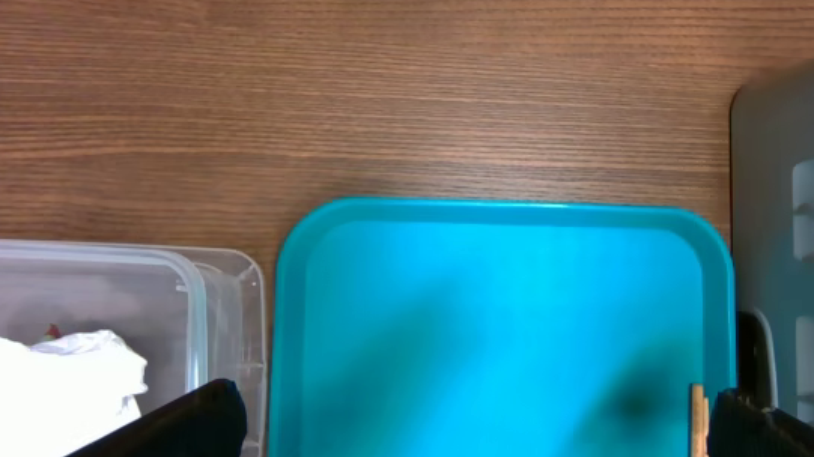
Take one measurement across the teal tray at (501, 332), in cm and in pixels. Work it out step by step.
Real size ≈ 29.9 cm
Edges: (274, 351), (733, 351)
Size in the image = 733 − 274 = 459 px
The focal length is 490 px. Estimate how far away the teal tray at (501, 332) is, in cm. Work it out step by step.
Distance from the camera = focal length × real size ÷ size in the image = 490 × 29.9 ÷ 459 = 31.9 cm
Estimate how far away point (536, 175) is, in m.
0.34
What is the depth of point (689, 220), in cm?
33.6
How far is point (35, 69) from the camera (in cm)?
29.2
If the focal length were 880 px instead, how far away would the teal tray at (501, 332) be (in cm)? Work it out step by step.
Distance from the camera = focal length × real size ÷ size in the image = 880 × 29.9 ÷ 459 = 57.3 cm
